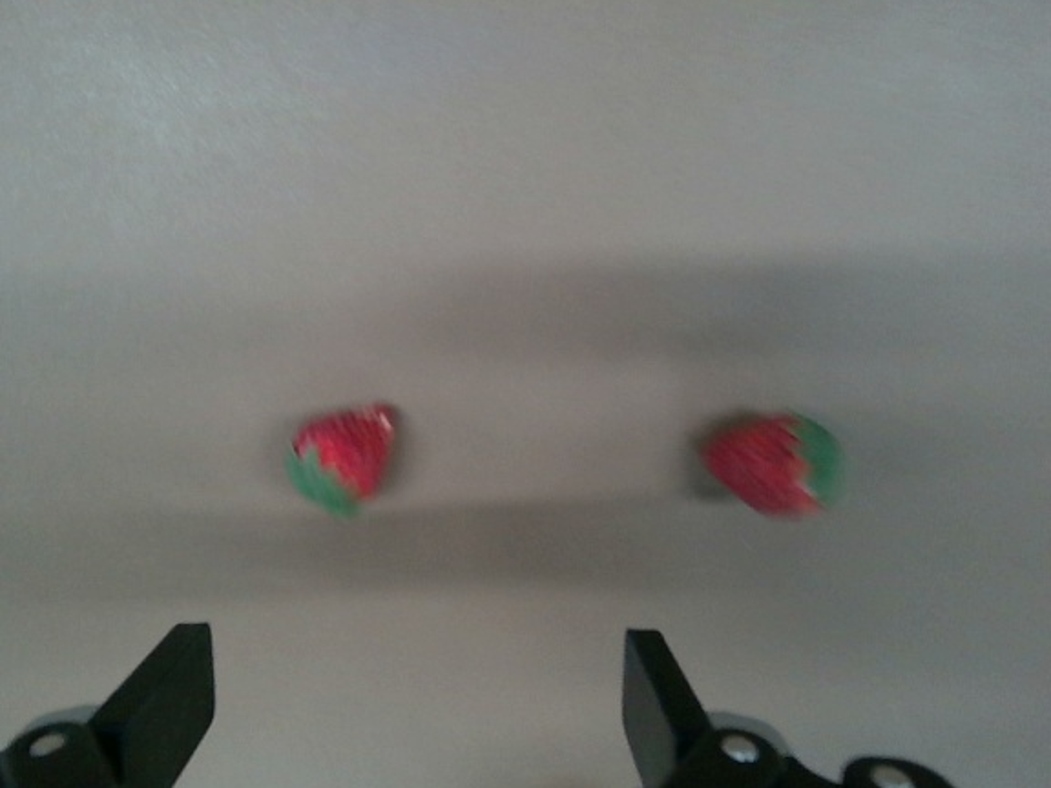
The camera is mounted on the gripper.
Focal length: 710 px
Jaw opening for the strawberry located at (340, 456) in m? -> Approximately 0.030 m
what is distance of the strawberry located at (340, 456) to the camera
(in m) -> Approximately 0.214 m
